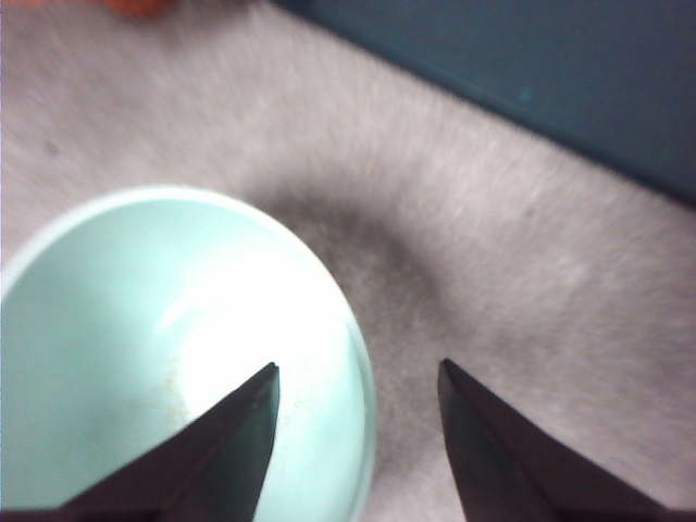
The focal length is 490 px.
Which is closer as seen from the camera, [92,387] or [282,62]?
[92,387]

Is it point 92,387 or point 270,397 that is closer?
point 270,397

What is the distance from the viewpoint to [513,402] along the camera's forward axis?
164 mm

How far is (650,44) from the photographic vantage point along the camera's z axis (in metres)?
0.168

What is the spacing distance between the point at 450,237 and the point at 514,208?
2.4 centimetres

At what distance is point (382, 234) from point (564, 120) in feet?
0.240

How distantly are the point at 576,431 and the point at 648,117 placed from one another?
0.106 m

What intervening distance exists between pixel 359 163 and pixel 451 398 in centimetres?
10.5

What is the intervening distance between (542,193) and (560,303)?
3.9 cm

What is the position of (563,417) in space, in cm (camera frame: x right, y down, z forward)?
(6.8, 5.1, 16.1)

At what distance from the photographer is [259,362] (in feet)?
0.595

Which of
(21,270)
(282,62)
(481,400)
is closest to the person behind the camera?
(481,400)

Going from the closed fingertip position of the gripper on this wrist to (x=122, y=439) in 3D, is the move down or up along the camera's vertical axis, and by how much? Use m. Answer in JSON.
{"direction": "down", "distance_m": 0.032}

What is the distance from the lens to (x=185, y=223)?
0.151m

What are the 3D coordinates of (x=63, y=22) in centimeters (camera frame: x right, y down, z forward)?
(-13.1, -10.7, 22.0)

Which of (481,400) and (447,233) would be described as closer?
(481,400)

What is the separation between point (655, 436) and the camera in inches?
6.11

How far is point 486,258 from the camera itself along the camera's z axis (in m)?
0.172

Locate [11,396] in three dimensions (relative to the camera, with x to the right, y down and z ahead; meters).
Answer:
(-0.101, 0.040, 0.143)

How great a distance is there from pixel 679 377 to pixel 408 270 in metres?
0.093

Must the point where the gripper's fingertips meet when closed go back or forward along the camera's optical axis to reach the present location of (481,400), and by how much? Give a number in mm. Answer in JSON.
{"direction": "back", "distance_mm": 25}

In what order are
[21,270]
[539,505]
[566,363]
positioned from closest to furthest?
[539,505], [21,270], [566,363]

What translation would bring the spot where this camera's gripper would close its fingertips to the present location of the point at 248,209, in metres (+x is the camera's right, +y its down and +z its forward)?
(-0.032, -0.044, 0.018)

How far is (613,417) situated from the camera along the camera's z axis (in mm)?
158

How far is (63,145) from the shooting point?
211mm

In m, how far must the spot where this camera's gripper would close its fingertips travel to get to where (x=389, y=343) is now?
0.052

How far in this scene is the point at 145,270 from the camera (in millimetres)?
163
